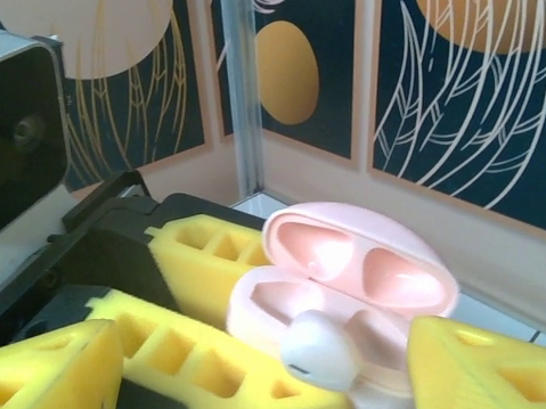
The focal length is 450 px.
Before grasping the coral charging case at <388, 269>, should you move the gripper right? Yes
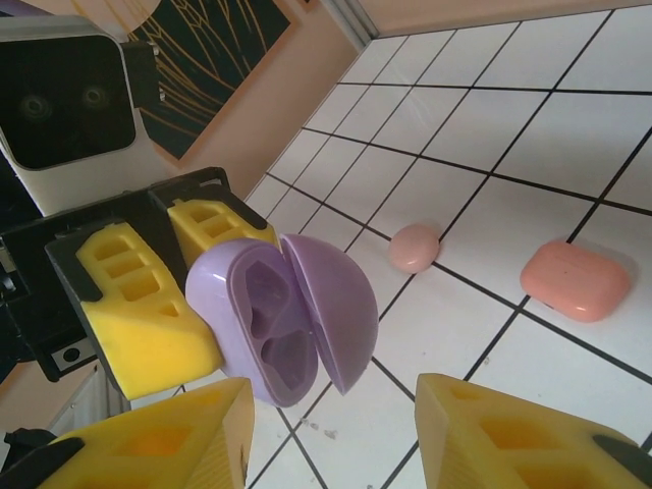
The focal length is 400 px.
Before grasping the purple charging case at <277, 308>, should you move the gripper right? No
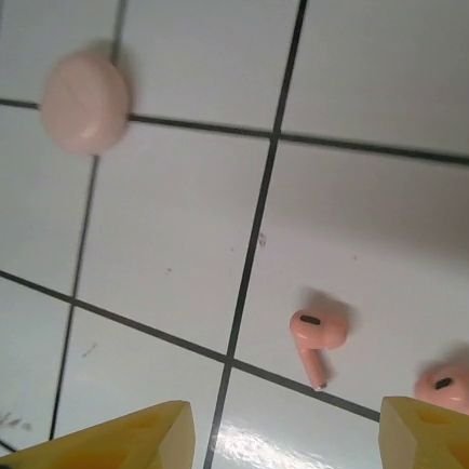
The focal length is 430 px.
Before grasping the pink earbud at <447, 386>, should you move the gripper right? Yes
